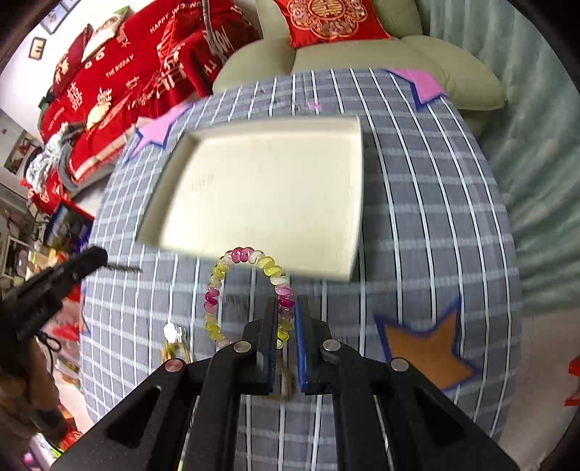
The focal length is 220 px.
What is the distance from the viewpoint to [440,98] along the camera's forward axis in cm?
25.6

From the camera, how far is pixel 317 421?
18.0 cm

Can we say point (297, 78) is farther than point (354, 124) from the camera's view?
Yes

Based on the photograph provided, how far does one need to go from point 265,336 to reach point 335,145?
0.877ft

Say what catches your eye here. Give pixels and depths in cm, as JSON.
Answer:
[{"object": "shallow cream tray", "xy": [357, 188], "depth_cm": 22.5}]

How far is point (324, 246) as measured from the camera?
0.234 metres

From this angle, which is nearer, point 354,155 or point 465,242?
point 465,242

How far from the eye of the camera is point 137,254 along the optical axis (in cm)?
30.7

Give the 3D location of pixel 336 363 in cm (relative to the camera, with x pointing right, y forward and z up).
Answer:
(1.8, 6.7, -3.9)

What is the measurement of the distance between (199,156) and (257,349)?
13.54 inches

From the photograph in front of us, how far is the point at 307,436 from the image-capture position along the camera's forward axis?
0.175 meters

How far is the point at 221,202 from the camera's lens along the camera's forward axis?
0.935 ft

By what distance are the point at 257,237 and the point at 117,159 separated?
1.407m

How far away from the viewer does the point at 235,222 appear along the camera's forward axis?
0.269 m

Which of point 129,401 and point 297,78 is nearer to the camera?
point 129,401

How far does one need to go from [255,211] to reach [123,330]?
0.287 m

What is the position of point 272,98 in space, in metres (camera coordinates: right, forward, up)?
(-0.022, 0.341, 0.273)

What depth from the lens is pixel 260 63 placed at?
523 millimetres
